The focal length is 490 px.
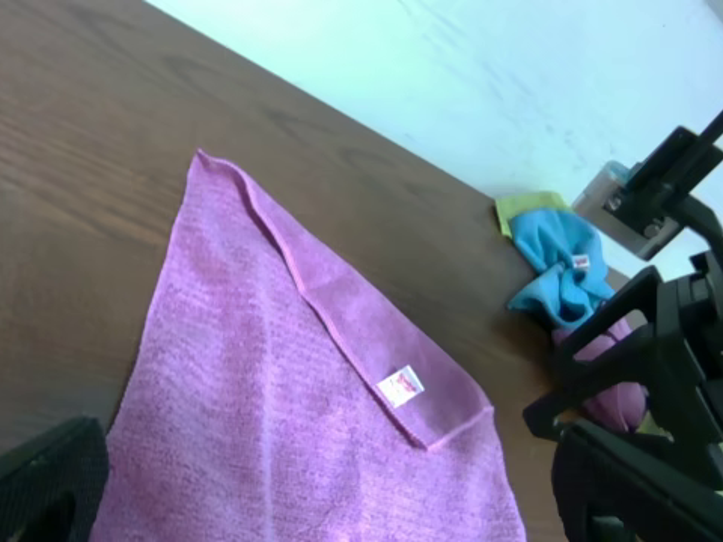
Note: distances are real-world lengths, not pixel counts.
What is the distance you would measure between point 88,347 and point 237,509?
111 mm

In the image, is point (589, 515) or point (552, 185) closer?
point (589, 515)

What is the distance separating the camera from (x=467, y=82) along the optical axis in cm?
67.7

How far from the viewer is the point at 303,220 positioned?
1.417ft

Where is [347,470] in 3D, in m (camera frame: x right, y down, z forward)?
(-0.009, 0.120, 0.294)

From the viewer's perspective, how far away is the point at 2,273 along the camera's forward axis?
9.17 inches

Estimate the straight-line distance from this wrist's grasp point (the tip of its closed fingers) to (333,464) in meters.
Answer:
0.21

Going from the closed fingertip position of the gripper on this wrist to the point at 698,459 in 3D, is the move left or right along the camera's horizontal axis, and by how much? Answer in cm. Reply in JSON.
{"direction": "right", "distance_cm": 14.1}

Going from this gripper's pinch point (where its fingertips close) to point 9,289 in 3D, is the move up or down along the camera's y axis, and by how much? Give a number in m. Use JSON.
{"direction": "up", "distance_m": 0.024}

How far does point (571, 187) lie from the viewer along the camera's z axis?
2.784 ft

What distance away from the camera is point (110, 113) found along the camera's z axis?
1.176 ft

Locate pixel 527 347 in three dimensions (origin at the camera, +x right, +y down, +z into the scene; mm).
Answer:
(183, 85, 555)

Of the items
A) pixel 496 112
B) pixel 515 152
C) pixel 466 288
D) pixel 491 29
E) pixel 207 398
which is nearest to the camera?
pixel 207 398

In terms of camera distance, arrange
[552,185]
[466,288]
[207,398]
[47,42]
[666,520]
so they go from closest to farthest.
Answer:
[666,520] → [207,398] → [47,42] → [466,288] → [552,185]

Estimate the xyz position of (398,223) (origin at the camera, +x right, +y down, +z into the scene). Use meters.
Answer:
(0.039, -0.052, 0.546)

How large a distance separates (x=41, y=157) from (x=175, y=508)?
227mm

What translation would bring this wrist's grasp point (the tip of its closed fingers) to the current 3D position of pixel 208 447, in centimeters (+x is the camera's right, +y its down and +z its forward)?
(-7.2, 5.8, 15.3)

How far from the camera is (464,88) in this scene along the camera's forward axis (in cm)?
68.3

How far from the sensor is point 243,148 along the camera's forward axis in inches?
17.54

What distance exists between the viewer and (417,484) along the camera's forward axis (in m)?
0.33

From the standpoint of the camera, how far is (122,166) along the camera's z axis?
332 mm

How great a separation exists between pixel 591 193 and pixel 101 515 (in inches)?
9.93

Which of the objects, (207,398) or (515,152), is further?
(515,152)

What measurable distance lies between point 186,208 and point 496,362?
32.5cm

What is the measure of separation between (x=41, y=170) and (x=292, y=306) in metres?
0.18

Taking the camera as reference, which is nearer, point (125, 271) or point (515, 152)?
point (125, 271)

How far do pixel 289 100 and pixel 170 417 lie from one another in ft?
1.41
